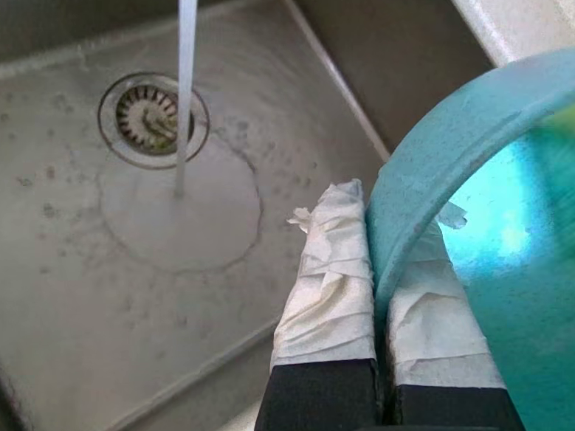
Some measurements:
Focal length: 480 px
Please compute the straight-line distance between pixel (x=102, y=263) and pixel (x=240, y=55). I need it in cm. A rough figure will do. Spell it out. thirty centimetres
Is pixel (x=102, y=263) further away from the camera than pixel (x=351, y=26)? no
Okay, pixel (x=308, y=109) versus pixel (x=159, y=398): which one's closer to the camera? pixel (x=159, y=398)
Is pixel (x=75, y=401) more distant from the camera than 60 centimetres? no
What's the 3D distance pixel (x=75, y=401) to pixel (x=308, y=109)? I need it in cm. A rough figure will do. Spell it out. forty-one centimetres
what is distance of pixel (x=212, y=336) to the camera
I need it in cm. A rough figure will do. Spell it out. forty-nine centimetres
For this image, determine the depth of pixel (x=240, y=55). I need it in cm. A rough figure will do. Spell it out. sixty centimetres
